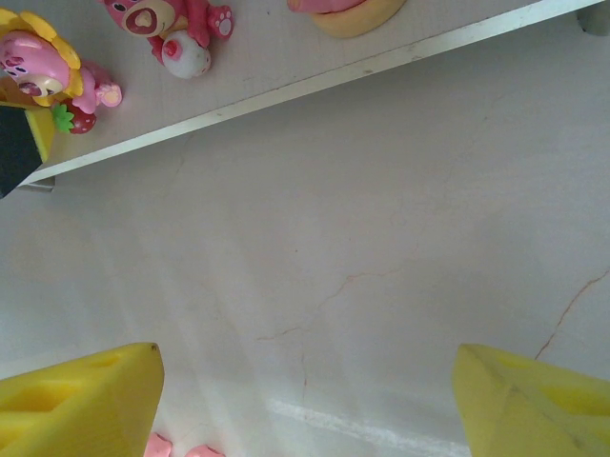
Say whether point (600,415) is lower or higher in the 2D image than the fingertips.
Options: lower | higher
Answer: lower
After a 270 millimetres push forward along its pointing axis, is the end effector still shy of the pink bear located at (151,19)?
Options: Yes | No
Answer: No
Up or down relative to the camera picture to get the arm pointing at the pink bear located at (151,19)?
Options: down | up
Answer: up
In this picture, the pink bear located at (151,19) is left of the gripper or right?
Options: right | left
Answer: left
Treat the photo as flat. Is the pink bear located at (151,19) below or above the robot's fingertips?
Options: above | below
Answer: above
